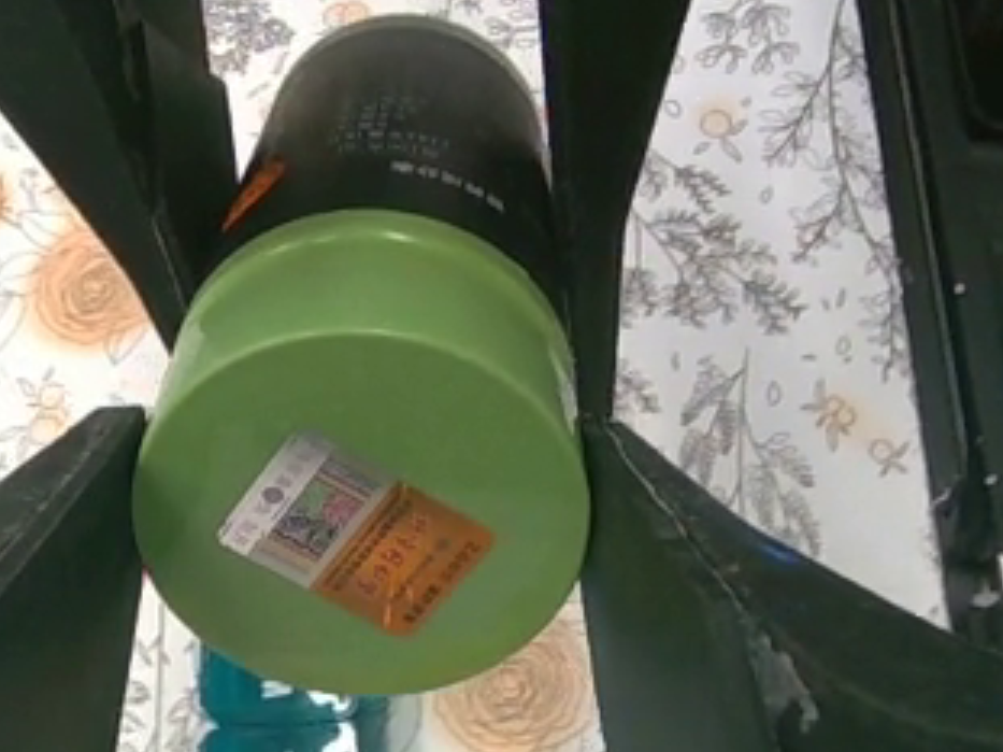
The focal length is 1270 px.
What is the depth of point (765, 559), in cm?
9.7
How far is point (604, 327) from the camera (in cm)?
18.0
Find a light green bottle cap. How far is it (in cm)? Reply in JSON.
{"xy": [359, 427], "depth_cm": 12.9}
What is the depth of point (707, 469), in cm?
33.3
